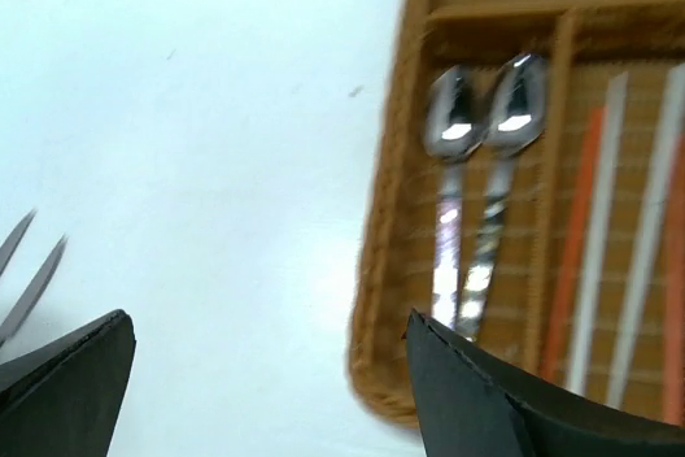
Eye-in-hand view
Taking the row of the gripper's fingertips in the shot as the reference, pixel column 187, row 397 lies below it.
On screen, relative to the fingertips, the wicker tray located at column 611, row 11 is higher.
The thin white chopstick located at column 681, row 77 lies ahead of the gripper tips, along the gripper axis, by 8.8 in.
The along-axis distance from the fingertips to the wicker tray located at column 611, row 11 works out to 9.4 in.
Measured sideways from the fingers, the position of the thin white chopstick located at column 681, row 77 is 10.2 in right.
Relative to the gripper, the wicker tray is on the right.
